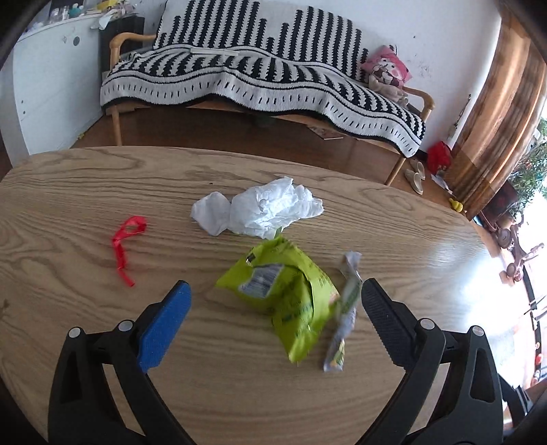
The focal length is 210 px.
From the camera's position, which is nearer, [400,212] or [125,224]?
[125,224]

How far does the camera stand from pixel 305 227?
0.746ft

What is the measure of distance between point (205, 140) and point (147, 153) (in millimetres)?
944

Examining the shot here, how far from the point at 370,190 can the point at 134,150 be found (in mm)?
369

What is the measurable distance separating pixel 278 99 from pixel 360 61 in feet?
2.704

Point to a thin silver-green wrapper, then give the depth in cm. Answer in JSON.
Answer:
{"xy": [345, 315], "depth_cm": 15.8}

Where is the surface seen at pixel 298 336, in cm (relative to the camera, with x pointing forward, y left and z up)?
(12.0, -1.5, -7.3)

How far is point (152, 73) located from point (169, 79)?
0.316 feet

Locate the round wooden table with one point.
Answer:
(85, 191)

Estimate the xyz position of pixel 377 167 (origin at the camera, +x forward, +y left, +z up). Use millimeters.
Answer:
(1354, -751, 396)

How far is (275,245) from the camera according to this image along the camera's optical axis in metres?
0.157

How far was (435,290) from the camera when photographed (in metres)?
0.210

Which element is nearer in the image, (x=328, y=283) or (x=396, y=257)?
(x=328, y=283)

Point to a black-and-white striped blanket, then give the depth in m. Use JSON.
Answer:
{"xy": [259, 78], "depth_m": 0.685}

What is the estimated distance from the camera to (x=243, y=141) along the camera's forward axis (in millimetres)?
1158

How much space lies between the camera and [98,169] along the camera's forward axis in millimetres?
212

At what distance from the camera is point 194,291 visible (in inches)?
6.22

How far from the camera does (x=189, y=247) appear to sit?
0.596ft

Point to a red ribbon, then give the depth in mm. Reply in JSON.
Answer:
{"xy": [120, 253], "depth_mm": 153}

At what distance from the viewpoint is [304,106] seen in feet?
2.536

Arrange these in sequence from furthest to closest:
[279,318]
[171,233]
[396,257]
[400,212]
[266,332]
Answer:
[400,212]
[396,257]
[171,233]
[266,332]
[279,318]

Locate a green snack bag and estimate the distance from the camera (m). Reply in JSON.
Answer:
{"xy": [287, 294], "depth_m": 0.127}

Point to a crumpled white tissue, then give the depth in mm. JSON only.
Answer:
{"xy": [259, 208], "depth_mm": 188}
